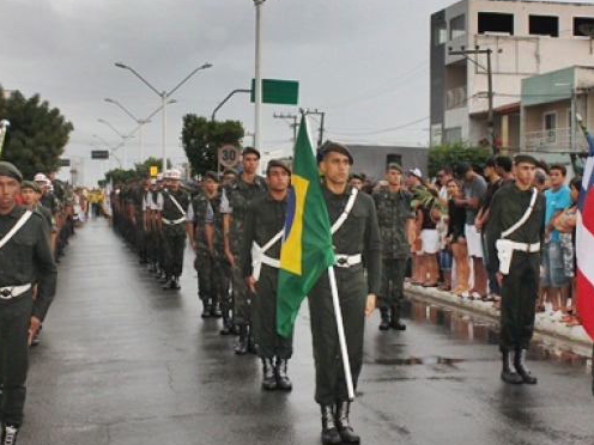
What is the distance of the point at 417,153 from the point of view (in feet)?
112

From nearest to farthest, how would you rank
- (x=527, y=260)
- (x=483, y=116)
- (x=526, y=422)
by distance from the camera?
(x=526, y=422) → (x=527, y=260) → (x=483, y=116)

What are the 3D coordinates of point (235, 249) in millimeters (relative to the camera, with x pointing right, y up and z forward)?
(-696, -304, 10988)

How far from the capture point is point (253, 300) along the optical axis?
29.5ft

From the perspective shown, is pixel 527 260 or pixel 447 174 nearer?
pixel 527 260

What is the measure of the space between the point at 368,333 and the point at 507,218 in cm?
365

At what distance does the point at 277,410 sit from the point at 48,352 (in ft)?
13.4

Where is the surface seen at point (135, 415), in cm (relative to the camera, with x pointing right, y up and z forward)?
(-126, -151, 764)

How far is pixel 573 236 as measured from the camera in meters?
11.3

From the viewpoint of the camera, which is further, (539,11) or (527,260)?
(539,11)

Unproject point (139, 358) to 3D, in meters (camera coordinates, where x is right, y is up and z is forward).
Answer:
(-1.67, -1.44, 10.35)

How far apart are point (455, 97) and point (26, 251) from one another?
183 ft

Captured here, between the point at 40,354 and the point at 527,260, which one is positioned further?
the point at 40,354

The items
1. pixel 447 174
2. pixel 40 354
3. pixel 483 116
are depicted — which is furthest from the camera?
pixel 483 116

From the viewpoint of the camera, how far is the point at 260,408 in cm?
781

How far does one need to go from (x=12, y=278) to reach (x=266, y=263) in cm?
288

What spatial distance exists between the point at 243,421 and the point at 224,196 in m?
4.59

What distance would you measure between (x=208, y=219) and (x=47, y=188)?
4.92 metres

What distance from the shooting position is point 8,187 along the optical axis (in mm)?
6359

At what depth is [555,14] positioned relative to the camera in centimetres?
6170

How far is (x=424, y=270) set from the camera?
17.0 m

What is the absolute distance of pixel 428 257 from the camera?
16.9 metres

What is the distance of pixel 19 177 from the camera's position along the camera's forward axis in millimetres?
6466
